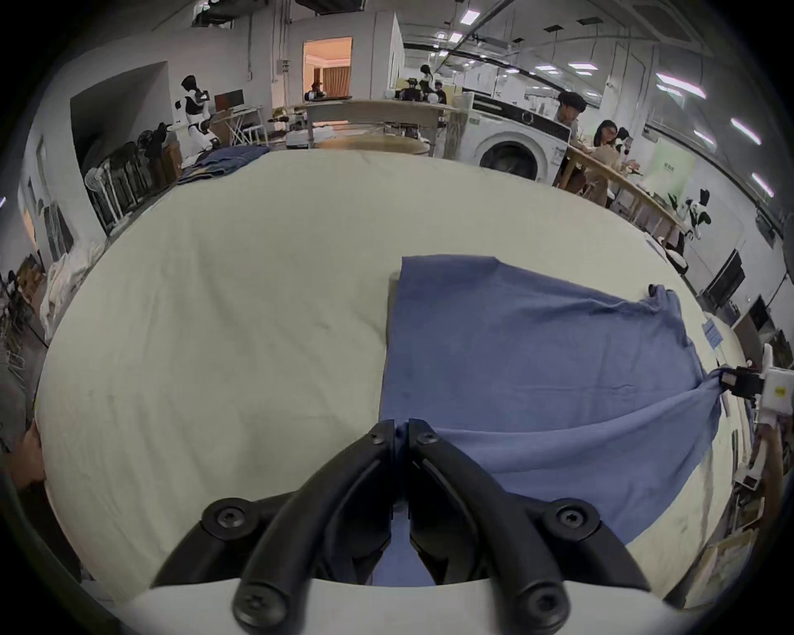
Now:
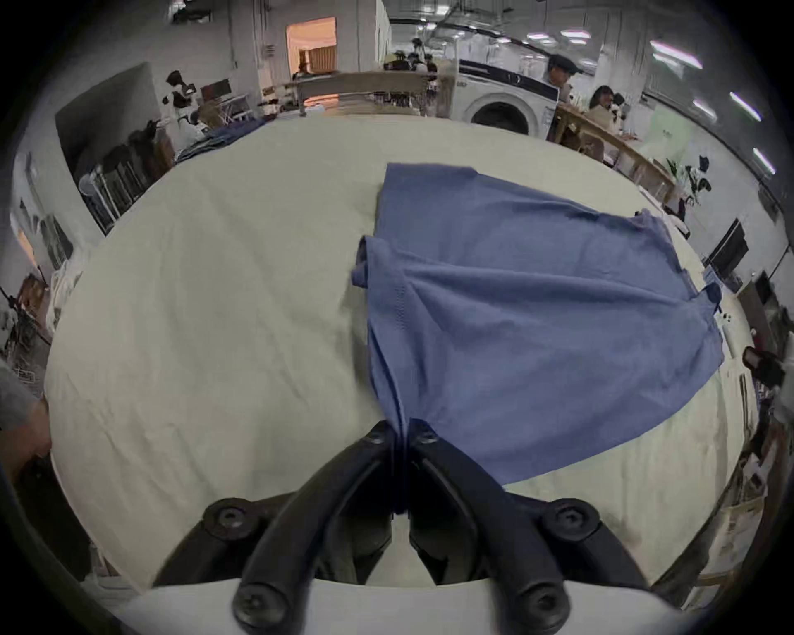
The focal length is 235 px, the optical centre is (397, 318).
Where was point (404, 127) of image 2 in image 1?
[415, 176]
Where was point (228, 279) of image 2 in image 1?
[215, 400]
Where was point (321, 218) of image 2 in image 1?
[319, 328]
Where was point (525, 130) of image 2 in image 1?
[534, 172]
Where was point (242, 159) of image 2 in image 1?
[238, 201]
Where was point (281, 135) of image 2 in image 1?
[282, 172]
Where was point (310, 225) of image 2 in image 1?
[306, 338]
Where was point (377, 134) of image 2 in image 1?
[387, 186]
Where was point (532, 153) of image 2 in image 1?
[547, 212]
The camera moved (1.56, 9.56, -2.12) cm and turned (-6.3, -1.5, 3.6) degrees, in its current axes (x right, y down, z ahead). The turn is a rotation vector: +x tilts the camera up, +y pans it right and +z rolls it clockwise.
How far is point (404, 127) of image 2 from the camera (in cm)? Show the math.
In image 1: (415, 176)
Lens distortion: too large to triangulate
Depth by eye ~ 47.7 cm
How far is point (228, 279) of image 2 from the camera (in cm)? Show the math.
In image 1: (215, 400)
Lens distortion: too large to triangulate
Depth by eye ~ 17.9 cm
